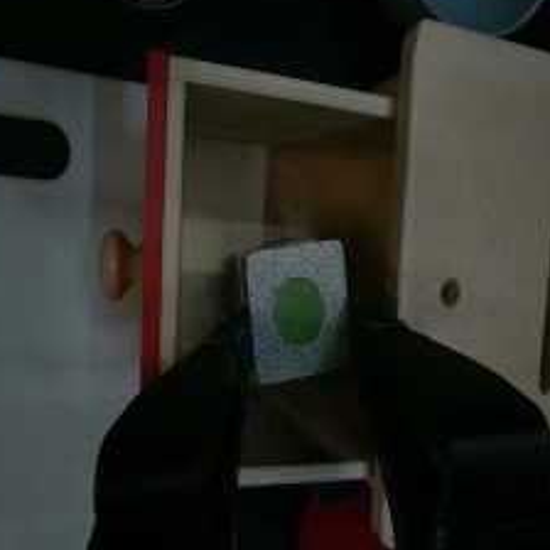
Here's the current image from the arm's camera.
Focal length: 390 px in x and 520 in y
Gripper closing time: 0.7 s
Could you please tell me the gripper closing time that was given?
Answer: 0.7 s
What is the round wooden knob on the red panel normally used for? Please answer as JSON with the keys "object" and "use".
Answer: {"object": "wooden knob", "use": "pulling a drawer open or pushing it closed"}
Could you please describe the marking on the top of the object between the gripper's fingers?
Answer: A green oval on a pale, crackle-patterned background
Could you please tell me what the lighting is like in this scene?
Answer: Dim, with much of the scene in shadow
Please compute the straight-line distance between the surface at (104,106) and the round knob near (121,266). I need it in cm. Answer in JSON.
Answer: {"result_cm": 7.6}
